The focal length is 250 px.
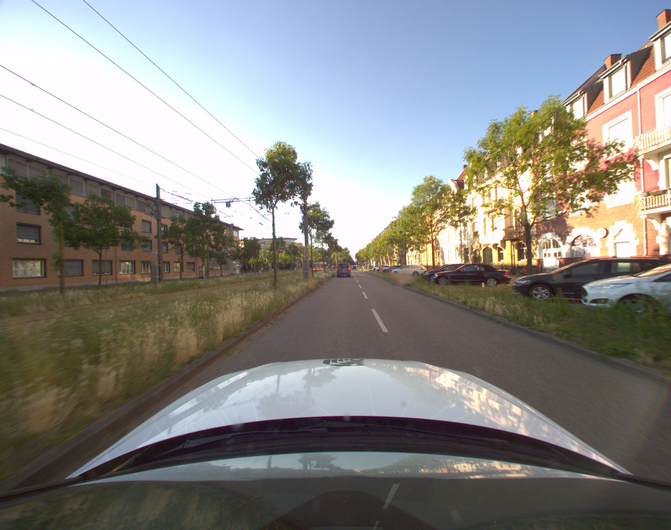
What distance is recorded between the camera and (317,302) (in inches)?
413

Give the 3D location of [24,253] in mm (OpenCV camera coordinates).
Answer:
(-32225, -1025, 25599)

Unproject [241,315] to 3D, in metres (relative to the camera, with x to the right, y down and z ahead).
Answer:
(-2.42, 1.24, 6.13)

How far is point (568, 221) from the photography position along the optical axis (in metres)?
19.5

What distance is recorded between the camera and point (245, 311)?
6619 millimetres

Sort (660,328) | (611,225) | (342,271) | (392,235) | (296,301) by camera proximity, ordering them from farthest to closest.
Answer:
1. (392,235)
2. (342,271)
3. (611,225)
4. (296,301)
5. (660,328)

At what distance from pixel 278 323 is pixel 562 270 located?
30.7 ft

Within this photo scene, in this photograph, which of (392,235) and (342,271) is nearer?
(342,271)

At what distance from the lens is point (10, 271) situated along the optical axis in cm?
2450

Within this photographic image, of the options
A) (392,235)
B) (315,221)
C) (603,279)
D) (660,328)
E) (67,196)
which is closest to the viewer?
(660,328)

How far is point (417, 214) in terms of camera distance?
22972 mm

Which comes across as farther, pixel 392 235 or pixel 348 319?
pixel 392 235

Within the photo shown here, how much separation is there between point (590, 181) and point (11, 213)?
44.4m

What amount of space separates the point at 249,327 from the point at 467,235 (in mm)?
37135

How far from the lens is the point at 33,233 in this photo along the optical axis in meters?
26.6

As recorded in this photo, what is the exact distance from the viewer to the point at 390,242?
36314 mm

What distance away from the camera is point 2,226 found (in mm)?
24068

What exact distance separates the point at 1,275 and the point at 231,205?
26930mm

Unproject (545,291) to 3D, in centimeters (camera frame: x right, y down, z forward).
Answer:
(708, 94, 865)

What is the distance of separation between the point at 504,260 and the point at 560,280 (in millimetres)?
22131

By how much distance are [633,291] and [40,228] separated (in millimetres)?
44699

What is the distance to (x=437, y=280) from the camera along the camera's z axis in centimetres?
1607

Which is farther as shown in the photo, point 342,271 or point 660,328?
point 342,271
